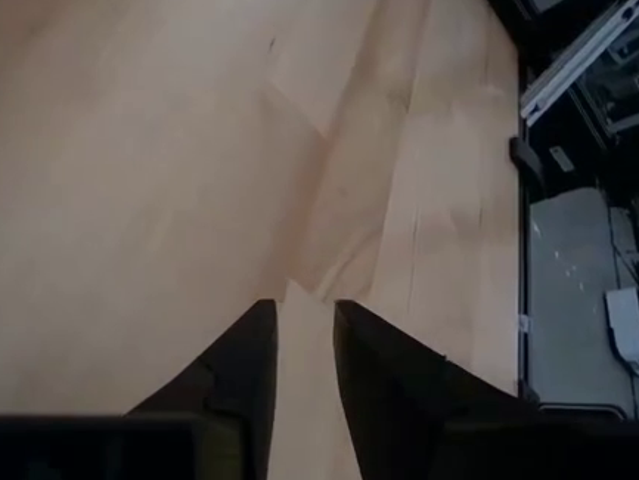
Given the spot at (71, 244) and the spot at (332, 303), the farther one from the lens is the spot at (332, 303).
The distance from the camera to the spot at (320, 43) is 25.7 cm.
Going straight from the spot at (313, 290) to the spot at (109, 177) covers 9.4 cm.
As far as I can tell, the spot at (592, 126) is 59.9 cm from the camera.
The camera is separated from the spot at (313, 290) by 20.1 cm.
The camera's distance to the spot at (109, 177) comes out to 14.4 cm.
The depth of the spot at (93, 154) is 14.2 cm.
